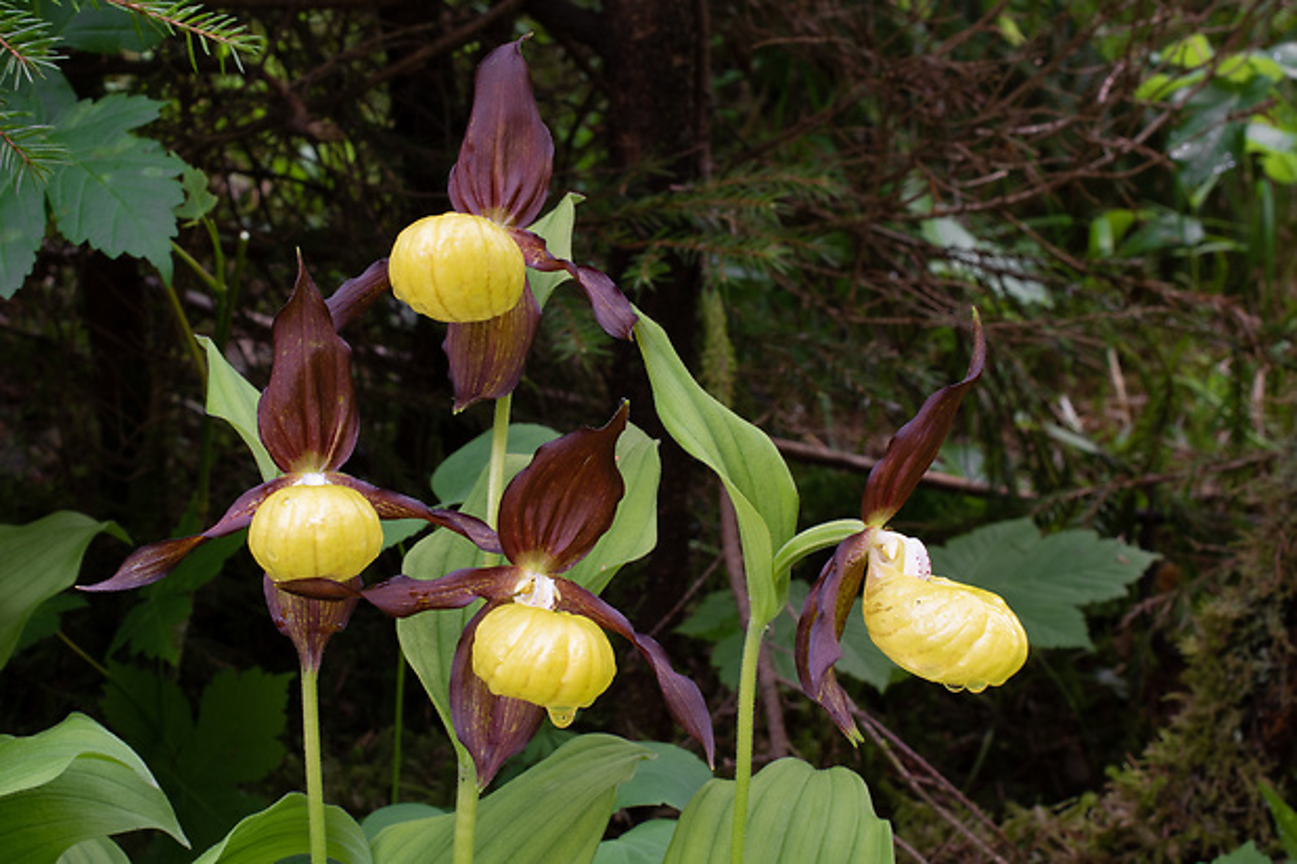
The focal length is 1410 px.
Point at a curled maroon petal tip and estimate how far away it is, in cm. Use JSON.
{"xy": [919, 442], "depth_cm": 29.7}
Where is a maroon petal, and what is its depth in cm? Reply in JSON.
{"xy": [308, 388], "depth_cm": 30.0}
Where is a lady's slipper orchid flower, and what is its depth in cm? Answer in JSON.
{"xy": [906, 582], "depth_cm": 29.6}
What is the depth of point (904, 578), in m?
0.298
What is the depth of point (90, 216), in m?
0.366
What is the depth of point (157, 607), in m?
0.442
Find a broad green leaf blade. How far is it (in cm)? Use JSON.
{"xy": [729, 463], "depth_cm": 31.5}
